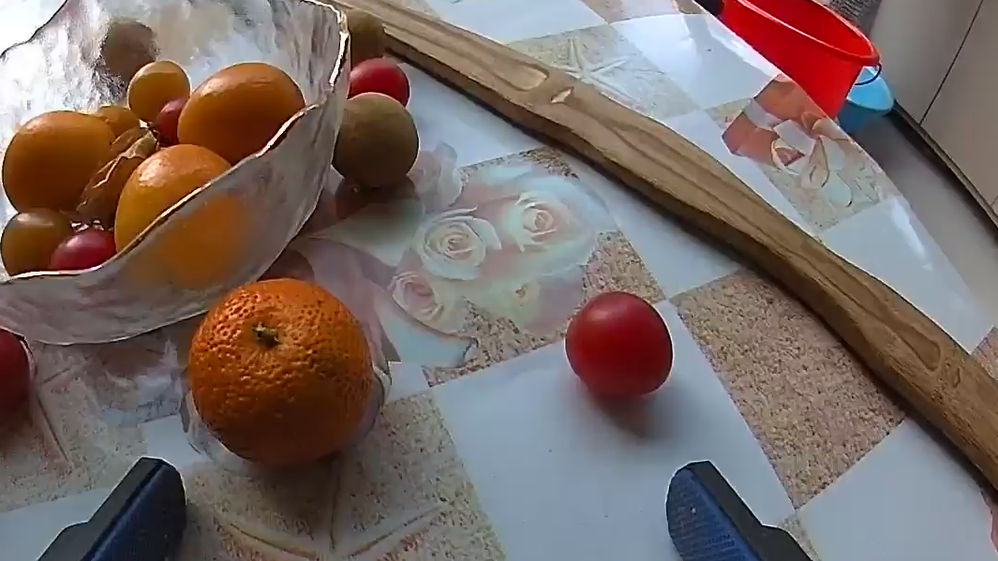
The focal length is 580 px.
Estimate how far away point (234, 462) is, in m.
0.12
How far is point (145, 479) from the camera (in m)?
0.10
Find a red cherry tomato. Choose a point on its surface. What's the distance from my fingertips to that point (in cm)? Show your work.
Where the fingertips would meet: at (421, 449), depth ≈ 13.1 cm
Red cherry tomato: at (617, 345), depth ≈ 11.4 cm
Ahead = object depth - fingertip depth = 11.4 - 13.1 = -1.7 cm
Right of the fingertips ≈ 4.0 cm
Down from the fingertips ≈ -2.5 cm
Total distance = √(ahead² + right² + down²) = √((-1.7)² + 4.0² + (-2.5)²) = 5.0 cm
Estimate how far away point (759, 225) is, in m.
0.14
